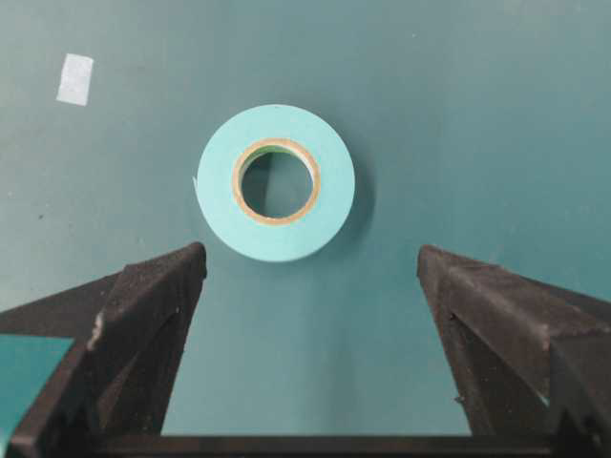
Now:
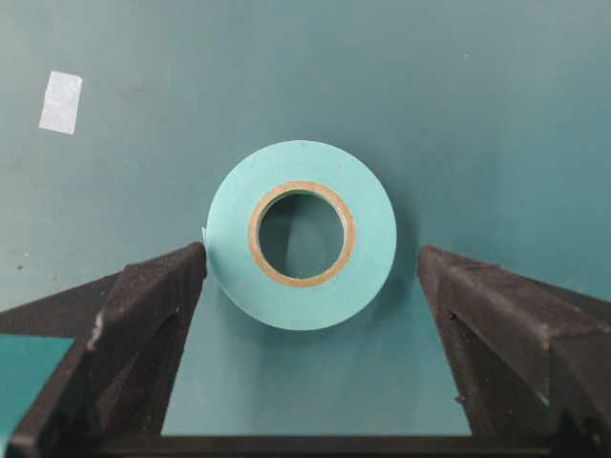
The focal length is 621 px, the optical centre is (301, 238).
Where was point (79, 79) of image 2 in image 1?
[90, 60]
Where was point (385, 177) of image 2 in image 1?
[346, 136]
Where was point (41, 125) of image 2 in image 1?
[58, 98]
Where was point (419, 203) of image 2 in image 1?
[375, 157]
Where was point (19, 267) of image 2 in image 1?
[40, 216]
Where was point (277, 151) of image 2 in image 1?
[255, 113]
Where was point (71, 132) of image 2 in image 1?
[83, 103]
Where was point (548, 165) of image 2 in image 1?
[481, 124]
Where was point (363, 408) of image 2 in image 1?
[331, 329]
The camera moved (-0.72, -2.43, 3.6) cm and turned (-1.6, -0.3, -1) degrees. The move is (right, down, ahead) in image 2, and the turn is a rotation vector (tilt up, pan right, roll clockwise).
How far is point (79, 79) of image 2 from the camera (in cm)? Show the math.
Match in image 1: (90, 60)
Lens distortion: small
Corrected for the turn = (90, 60) rotated by (1.6, 0.3, 1) degrees = (95, 38)
Parallax in y = 38 − 79 = -41 px
Pixels from centre = 38 − 238 = -200 px
Depth = (focal length × move down − pixels from centre × move ahead) / parallax = (621 × (-2.43) − (-200) × 3.6) / (-41) = (-1509.03 − (-720)) / (-41) = -789.03 / (-41) = 19.2 cm
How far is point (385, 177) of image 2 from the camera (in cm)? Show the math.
Match in image 1: (346, 136)
Lens distortion: small
Corrected for the turn = (346, 136) rotated by (1.6, 0.3, 1) degrees = (351, 119)
Parallax in y = 119 − 177 = -58 px
Pixels from centre = 119 − 238 = -119 px
Depth = (focal length × move down − pixels from centre × move ahead) / parallax = (621 × (-2.43) − (-119) × 3.6) / (-58) = (-1509.03 − (-428.4)) / (-58) = -1080.63 / (-58) = 18.6 cm
